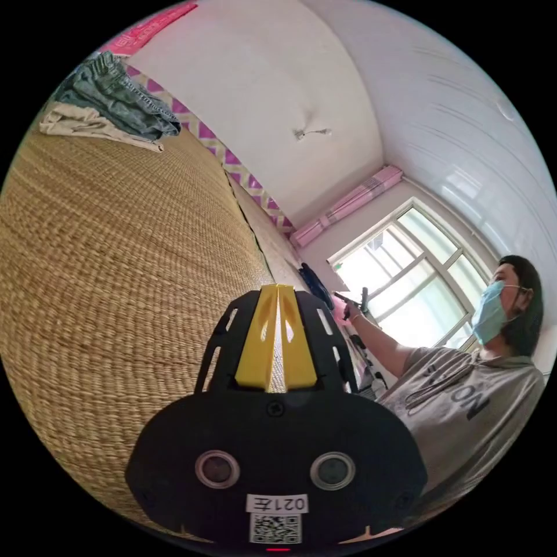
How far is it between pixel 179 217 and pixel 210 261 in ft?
0.335

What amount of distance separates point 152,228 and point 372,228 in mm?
2478

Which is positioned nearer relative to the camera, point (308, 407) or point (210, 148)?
point (308, 407)

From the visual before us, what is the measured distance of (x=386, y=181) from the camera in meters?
1.928

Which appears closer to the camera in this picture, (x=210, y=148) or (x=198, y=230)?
(x=198, y=230)

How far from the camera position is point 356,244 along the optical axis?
7.044 ft

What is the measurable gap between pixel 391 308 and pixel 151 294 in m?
2.198

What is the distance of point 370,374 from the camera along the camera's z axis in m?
1.309

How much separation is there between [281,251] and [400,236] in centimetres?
193.5

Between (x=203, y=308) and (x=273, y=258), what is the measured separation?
0.574 m

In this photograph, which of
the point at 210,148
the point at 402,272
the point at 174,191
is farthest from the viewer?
the point at 402,272

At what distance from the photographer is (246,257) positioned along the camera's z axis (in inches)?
15.98

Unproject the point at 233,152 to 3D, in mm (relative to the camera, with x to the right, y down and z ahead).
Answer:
(-527, -1420, 1406)

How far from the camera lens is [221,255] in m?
0.301

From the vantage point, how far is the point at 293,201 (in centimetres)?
218.7

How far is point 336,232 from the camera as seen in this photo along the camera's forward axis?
7.388 ft

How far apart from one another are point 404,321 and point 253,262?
2.018 m

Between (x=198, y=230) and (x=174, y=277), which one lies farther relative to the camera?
(x=198, y=230)

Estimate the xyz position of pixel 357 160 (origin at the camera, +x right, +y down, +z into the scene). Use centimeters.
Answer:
(113.4, -181.5, 187.7)

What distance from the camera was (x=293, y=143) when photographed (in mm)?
1516

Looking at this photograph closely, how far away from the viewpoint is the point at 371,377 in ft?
4.237

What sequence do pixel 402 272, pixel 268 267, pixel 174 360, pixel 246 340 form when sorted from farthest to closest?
pixel 402 272, pixel 268 267, pixel 174 360, pixel 246 340

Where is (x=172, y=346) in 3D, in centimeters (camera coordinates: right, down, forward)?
(-9.7, 5.7, 11.9)
